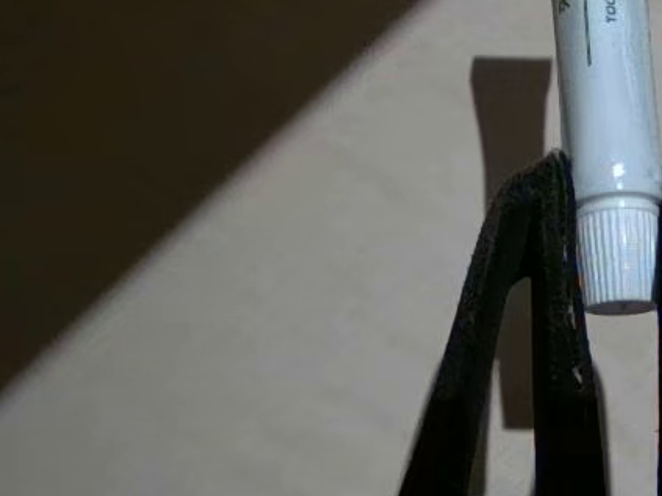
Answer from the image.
I'd like the distance from the camera to the spot at (461, 139). Measure in centimeters. Round it.

20

What's the camera depth reading for the spot at (316, 406) in centimeters? Round it.

19

Need depth of the spot at (256, 345) from the camera. Measure in centimeters. Round it.

19

Quick one: depth of the spot at (33, 130) in centimeters? Round it.

21

